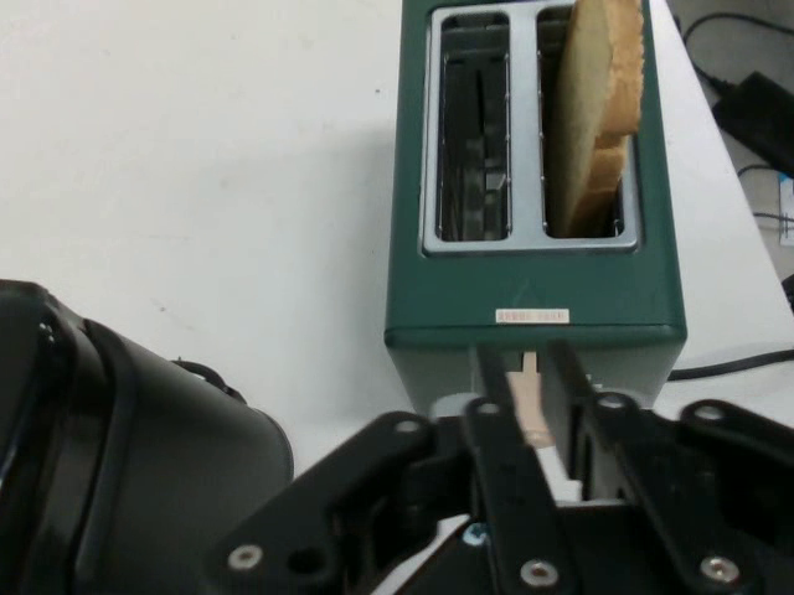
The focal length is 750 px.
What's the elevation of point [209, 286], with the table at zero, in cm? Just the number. 0.0
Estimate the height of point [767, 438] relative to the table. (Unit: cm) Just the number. 30.1
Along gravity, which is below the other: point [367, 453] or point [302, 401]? point [302, 401]
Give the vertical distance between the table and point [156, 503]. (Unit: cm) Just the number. 15.9
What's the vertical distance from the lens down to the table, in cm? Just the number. 44.6
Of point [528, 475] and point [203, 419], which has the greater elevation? point [528, 475]
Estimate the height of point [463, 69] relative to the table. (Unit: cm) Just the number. 12.1
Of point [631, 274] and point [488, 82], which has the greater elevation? point [631, 274]
